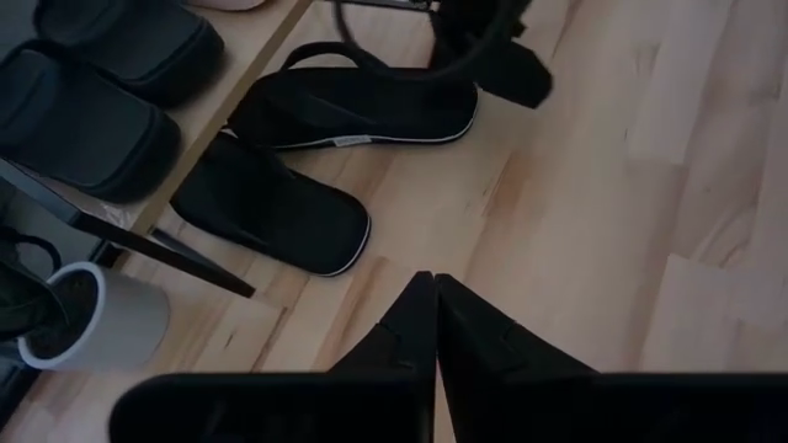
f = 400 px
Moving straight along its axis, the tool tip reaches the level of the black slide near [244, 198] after 0.297 m.
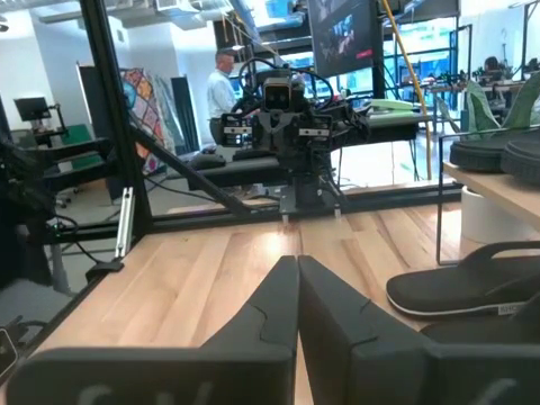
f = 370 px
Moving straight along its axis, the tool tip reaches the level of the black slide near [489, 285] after 0.255 m.
